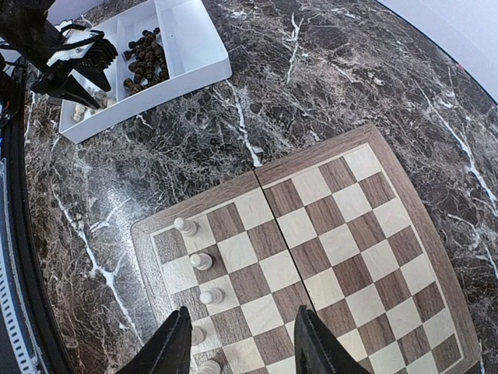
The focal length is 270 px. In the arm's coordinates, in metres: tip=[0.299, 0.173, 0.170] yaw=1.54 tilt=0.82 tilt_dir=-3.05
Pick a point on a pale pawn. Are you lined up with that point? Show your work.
Pale pawn: at (187, 227)
Where the gripper would land, going straight down: (262, 302)
Offset right in the image ≈ -0.069 m
Offset up in the image ≈ 0.068 m
Image right, in the arm's axes = (cos(yaw), sin(yaw)) = (cos(1.54), sin(1.54)) = (0.031, 1.000)
Image up, in the arm's axes = (-sin(yaw), cos(yaw)) = (-1.000, 0.031)
Move = offset right * image right + offset up * image up = -0.069 * (0.031, 1.000) + 0.068 * (-1.000, 0.031) = (-0.070, -0.067) m
Target = tip + move = (0.299, 0.173) + (-0.070, -0.067) = (0.229, 0.106) m
Length of the move = sqrt((-0.070)^2 + (-0.067)^2) = 0.097 m
Lined up (within 0.02 m)? 0.097 >= 0.02, so no
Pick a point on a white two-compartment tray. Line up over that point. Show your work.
White two-compartment tray: at (196, 54)
Where the gripper would land, going straight down: (262, 302)
Offset right in the image ≈ -0.090 m
Offset up in the image ≈ 0.338 m
Image right, in the arm's axes = (cos(yaw), sin(yaw)) = (cos(1.54), sin(1.54)) = (0.031, 1.000)
Image up, in the arm's axes = (-sin(yaw), cos(yaw)) = (-1.000, 0.031)
Move = offset right * image right + offset up * image up = -0.090 * (0.031, 1.000) + 0.338 * (-1.000, 0.031) = (-0.341, -0.080) m
Target = tip + move = (0.299, 0.173) + (-0.341, -0.080) = (-0.042, 0.093) m
Length of the move = sqrt((-0.341)^2 + (-0.080)^2) = 0.350 m
Lined up before the move (within 0.02 m)? 0.350 >= 0.02, so no
